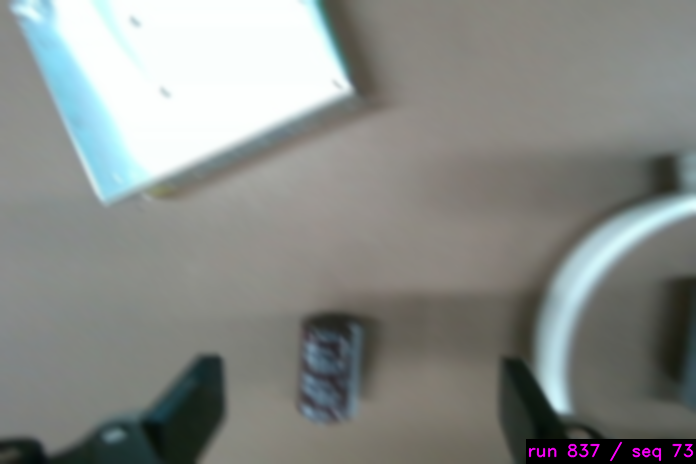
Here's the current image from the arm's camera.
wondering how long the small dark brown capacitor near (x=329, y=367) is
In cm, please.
5.4 cm

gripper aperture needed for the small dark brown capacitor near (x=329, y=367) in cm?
3.0 cm

